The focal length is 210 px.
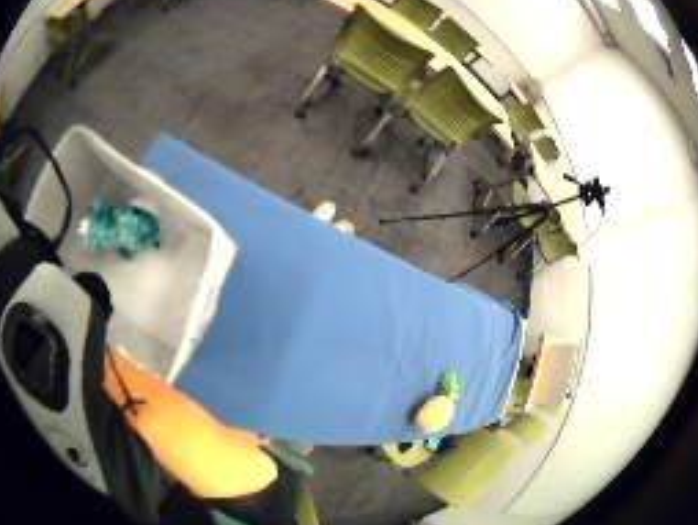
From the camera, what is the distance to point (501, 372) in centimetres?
70.7

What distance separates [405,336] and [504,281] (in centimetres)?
237.6

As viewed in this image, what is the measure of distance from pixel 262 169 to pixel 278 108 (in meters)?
0.59

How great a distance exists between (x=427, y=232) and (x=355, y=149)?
34.80 inches

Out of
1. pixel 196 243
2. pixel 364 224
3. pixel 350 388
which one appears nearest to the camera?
pixel 196 243

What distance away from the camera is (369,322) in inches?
17.67

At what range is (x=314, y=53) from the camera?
1.50m

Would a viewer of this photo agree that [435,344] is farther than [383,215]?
No

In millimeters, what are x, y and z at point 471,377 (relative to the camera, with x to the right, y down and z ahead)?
(427, 416, 616)

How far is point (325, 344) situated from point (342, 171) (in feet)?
4.16

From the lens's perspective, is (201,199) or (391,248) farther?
(391,248)

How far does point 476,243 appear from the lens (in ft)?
6.39

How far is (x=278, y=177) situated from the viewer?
1.17 metres

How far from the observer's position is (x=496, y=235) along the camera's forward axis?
2072 millimetres

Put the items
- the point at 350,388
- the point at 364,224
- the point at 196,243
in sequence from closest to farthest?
the point at 196,243 < the point at 350,388 < the point at 364,224

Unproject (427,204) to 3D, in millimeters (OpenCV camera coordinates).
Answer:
(688, -492, 1699)

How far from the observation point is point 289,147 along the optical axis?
1.23 meters

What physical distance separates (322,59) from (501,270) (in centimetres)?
311.3

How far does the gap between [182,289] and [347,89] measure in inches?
84.79

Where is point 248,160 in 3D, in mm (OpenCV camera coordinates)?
(-623, -619, 1100)

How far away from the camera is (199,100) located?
0.97 m

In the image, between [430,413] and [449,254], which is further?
[449,254]

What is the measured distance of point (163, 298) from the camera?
252mm
